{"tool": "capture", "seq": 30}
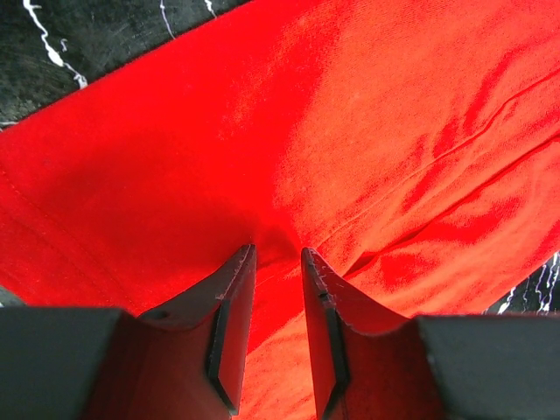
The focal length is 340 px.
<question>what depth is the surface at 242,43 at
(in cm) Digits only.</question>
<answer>12.0</answer>
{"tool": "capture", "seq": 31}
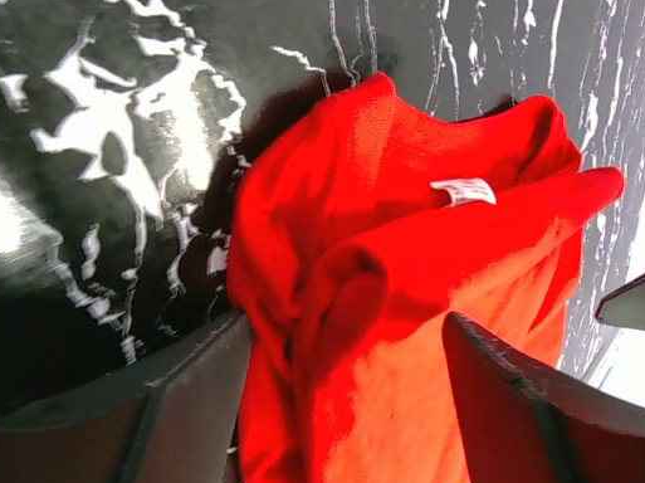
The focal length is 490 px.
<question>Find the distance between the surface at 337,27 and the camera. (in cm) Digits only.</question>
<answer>15.2</answer>
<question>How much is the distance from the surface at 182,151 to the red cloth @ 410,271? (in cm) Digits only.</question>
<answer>7.0</answer>
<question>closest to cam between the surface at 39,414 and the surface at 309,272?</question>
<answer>surface at 39,414</answer>
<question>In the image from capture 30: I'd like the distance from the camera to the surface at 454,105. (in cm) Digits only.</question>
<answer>17.3</answer>
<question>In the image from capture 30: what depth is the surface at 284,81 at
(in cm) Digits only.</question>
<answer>13.1</answer>
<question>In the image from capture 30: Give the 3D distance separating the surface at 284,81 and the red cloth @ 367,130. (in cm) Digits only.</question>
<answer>4.7</answer>
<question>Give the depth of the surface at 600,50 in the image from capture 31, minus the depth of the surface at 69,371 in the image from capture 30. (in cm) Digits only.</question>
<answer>30.2</answer>
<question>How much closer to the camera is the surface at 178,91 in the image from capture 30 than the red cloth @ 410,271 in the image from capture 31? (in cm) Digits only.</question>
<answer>2.5</answer>
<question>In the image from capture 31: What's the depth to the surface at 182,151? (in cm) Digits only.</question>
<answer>12.5</answer>
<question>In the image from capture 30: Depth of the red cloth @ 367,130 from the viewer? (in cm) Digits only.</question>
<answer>15.5</answer>
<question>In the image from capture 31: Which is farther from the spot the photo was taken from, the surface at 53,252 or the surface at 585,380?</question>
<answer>surface at 585,380</answer>
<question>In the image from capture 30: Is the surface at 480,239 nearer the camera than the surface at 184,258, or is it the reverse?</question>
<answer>surface at 184,258</answer>
